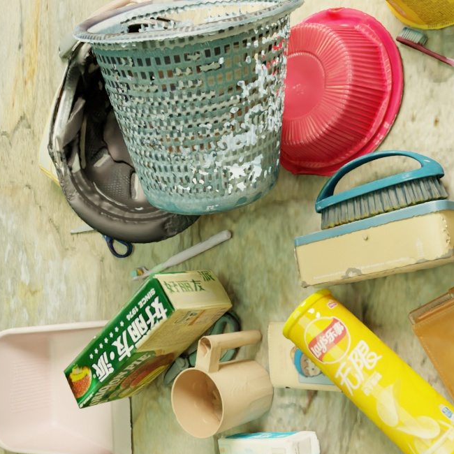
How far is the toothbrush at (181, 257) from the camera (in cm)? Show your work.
Edges: (131, 277), (232, 234)
Real size across the line of sight ≈ 15.4 cm
Apparent size = sqrt((232 - 131)^2 + (277 - 234)^2) = 110 px
Focal length ≈ 640 px
Depth = focal length * real size / apparent size = 640 * 15.4 / 110 = 89.6 cm
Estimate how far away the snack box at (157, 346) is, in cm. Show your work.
Edges: (76, 402), (212, 272)
Real size across the line of sight ≈ 25.3 cm
Apparent size = sqrt((212 - 76)^2 + (402 - 272)^2) = 188 px
Depth = focal length * real size / apparent size = 640 * 25.3 / 188 = 86.1 cm
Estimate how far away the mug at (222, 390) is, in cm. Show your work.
Edges: (211, 334), (211, 437)
Real size across the line of sight ≈ 12.6 cm
Apparent size = 437 - 334 = 103 px
Depth = focal length * real size / apparent size = 640 * 12.6 / 103 = 78.3 cm
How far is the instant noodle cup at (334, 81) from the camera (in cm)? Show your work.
Edges: (330, 8), (330, 175)
Real size across the line of sight ≈ 18.9 cm
Apparent size = 175 - 8 = 167 px
Depth = focal length * real size / apparent size = 640 * 18.9 / 167 = 72.4 cm
